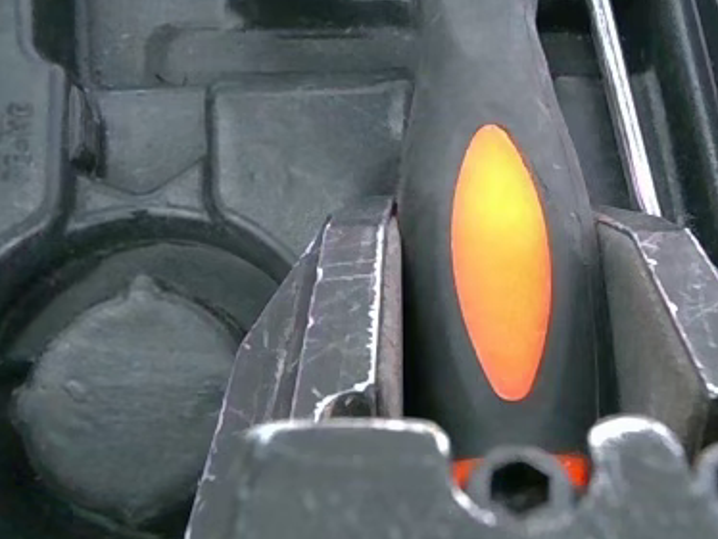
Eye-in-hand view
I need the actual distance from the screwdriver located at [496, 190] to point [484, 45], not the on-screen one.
2.0 centimetres.
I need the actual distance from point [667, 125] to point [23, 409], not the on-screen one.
11.6 centimetres.
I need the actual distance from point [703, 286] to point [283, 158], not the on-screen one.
7.0 centimetres.
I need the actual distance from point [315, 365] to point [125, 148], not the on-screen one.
7.6 centimetres.
